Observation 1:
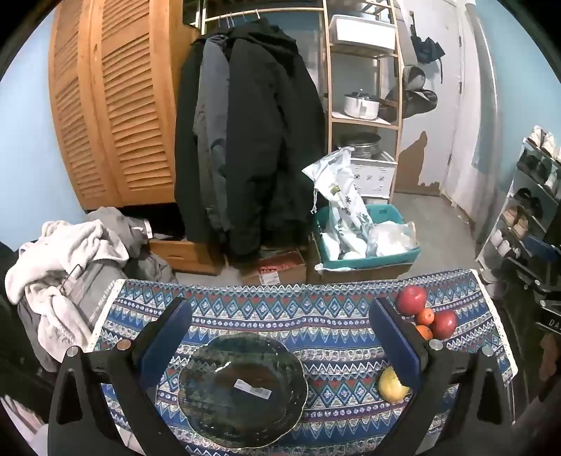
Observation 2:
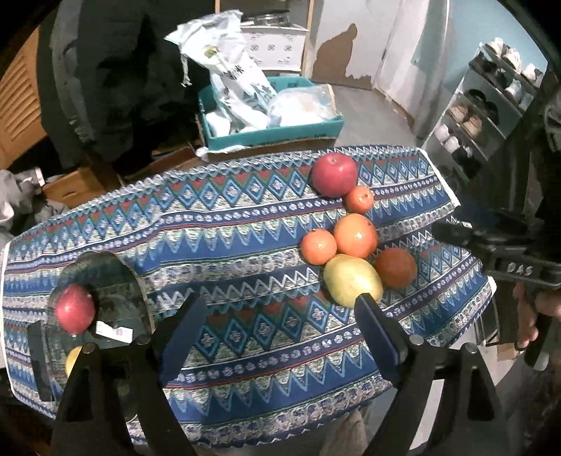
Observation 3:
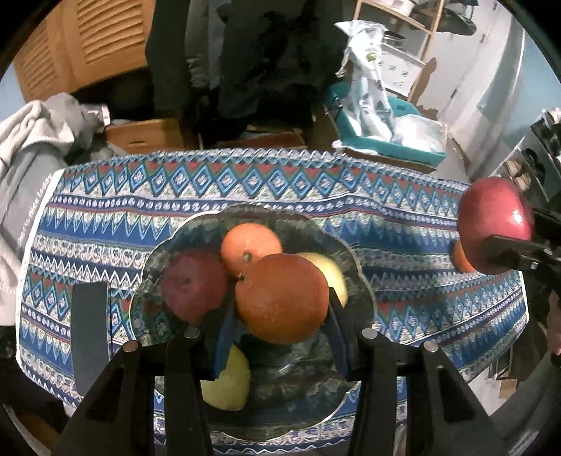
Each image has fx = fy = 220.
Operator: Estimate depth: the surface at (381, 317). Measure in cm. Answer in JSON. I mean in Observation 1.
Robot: {"result_cm": 9.2}
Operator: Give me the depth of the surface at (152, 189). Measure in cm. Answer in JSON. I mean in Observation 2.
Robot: {"result_cm": 30.5}
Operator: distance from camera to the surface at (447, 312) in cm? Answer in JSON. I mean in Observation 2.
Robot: {"result_cm": 25.9}
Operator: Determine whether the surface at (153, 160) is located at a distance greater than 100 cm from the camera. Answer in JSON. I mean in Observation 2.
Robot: {"result": false}
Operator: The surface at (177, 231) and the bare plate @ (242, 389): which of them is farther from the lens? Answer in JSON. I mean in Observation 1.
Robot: {"result": "surface at (177, 231)"}
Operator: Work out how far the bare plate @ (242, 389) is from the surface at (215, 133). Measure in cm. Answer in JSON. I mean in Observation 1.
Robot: {"result_cm": 61.6}
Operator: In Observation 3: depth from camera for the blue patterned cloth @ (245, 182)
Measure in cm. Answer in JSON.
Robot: {"result_cm": 29.4}
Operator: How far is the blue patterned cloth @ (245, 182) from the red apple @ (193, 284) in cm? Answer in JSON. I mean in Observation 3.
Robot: {"result_cm": 16.8}
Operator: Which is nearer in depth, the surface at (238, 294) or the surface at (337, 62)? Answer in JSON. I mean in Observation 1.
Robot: {"result": "surface at (238, 294)"}
